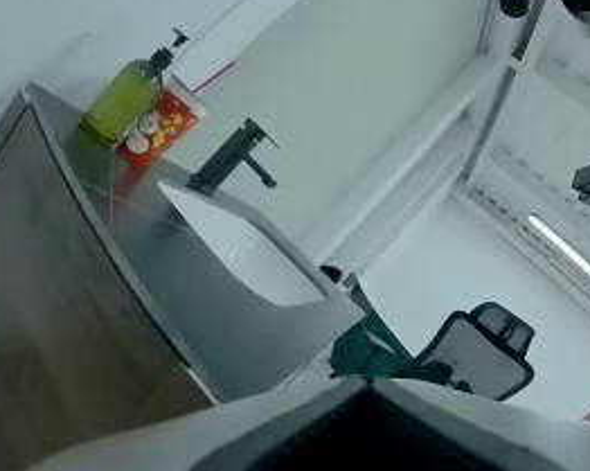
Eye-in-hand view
Prompt: How far from the camera would you say pixel (174, 192) is, in inches? Number only.
Response: 22.5

Prompt: Find the distance between the faucet at (239, 156) and the camera. In inches, please. Number only.
Response: 28.1

Prompt: Which is closest to the camera between pixel (519, 260) and the green bottle at (124, 102)?
Response: green bottle at (124, 102)

Prompt: How far does pixel (548, 48) lie from the point of view of this shot, in inches? Number only.
Response: 69.2

Prompt: Distance of pixel (329, 66) from the lens, in inches? Number only.
Response: 43.1

Prompt: Give me the range from the camera to pixel (289, 125). In inches, please. Number only.
Response: 47.1

Prompt: Find the distance between pixel (550, 163) and the camera. In inches, please. Number only.
Response: 109.4

Prompt: Compute the depth of pixel (469, 285) in camera coordinates. In inches, please. Number only.
Response: 164.2

